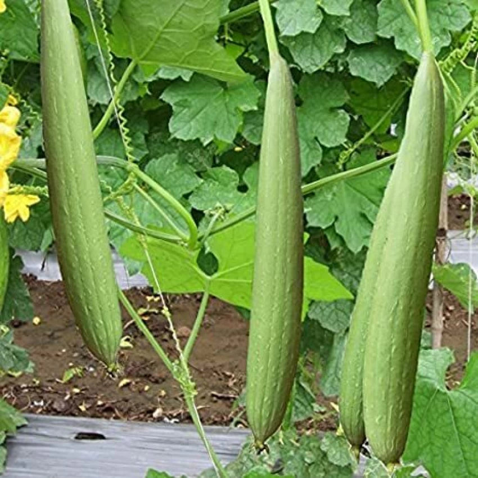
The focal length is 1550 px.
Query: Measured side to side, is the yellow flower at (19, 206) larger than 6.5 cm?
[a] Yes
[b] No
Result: [b] No
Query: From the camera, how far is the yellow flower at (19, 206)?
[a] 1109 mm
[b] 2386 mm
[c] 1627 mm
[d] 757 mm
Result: [c] 1627 mm
